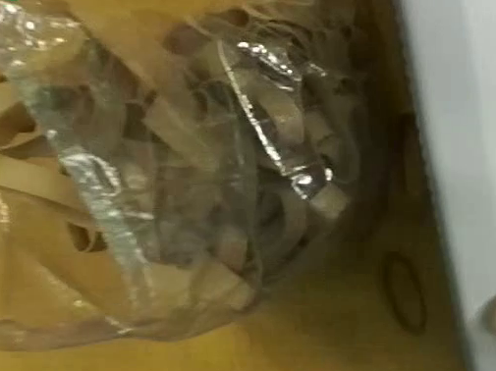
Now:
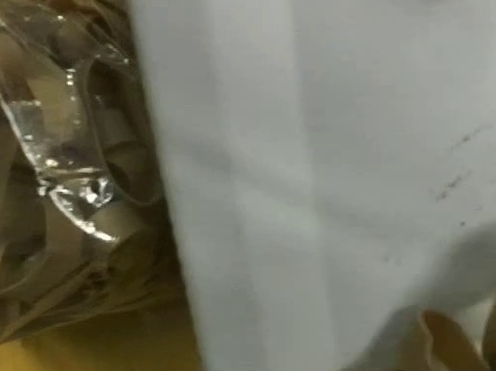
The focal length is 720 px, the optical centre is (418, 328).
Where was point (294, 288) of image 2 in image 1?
[489, 234]
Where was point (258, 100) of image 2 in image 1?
[456, 99]
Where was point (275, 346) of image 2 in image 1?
[476, 279]
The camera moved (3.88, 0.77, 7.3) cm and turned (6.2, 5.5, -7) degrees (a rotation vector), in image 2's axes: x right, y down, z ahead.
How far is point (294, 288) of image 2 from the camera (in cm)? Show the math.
Same point in image 1: (489, 234)
Lens distortion: small
Without the rotation = (489, 234) rotated by (-6.2, -5.5, 7) degrees = (426, 318)
Shift in x = 426 - 294 = 132 px
Pixels from centre = 426 - 418 = 8 px
Depth = (focal length · move right - pixels from centre · move ahead) / shift = (720 · 3.88 - 8 · 7.3) / 132 = (2793.6 - 58.4) / 132 = 2735.2 / 132 = 20.7 cm
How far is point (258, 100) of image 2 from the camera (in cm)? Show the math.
Same point in image 1: (456, 99)
Lens distortion: small
Without the rotation = (456, 99) rotated by (-6.2, -5.5, 7) degrees = (409, 184)
Shift in x = 409 - 258 = 151 px
Pixels from centre = 409 - 418 = -9 px
Depth = (focal length · move right - pixels from centre · move ahead) / shift = (720 · 3.88 - (-9) · 7.3) / 151 = (2793.6 - (-65.7)) / 151 = 2859.3 / 151 = 18.9 cm
